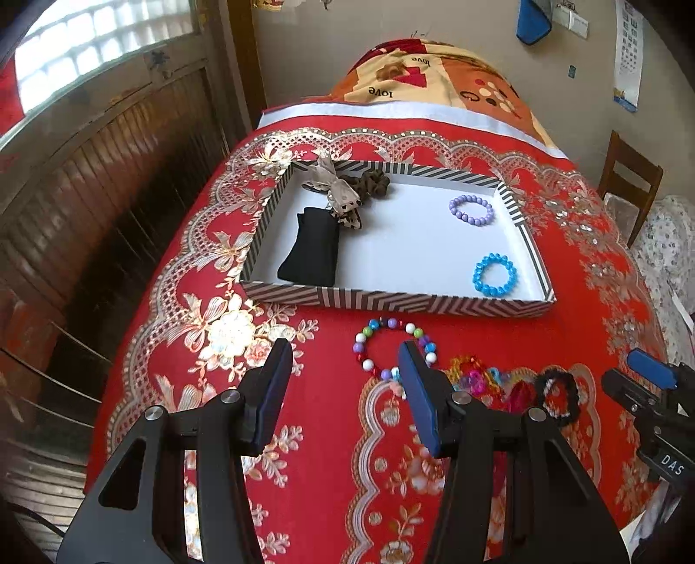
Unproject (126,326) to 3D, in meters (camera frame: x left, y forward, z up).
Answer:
(0.388, 0.357, -0.074)

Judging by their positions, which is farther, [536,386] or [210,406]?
[536,386]

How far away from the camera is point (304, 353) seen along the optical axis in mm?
240

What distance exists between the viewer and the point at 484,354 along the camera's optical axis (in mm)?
228

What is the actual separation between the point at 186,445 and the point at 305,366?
17.2 centimetres

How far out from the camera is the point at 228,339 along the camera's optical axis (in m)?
0.249

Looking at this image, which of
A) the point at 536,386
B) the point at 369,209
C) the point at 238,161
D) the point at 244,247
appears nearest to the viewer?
the point at 536,386

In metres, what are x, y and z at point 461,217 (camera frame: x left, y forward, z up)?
(-0.160, 0.331, 0.091)

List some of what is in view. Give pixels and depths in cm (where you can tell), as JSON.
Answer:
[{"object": "blue bead bracelet", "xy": [495, 292]}, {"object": "shallow striped box", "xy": [391, 302], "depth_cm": 23.9}, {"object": "red floral cloth", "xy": [330, 434], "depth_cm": 19.7}, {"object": "black pouch", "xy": [311, 247], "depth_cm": 26.8}, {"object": "multicoloured bead bracelet", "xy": [391, 323]}, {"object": "spotted fabric bow", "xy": [343, 195], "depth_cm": 30.9}]

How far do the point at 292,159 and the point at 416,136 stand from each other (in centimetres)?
22.6

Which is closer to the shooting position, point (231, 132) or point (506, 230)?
point (506, 230)

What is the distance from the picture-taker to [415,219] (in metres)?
0.334

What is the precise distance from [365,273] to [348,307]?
49mm

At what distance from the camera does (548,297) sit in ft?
0.748

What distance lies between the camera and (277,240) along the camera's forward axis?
315 mm

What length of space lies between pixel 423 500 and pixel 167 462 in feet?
0.658

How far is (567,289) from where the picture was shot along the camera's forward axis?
0.874 ft

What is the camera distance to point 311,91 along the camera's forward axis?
682 millimetres
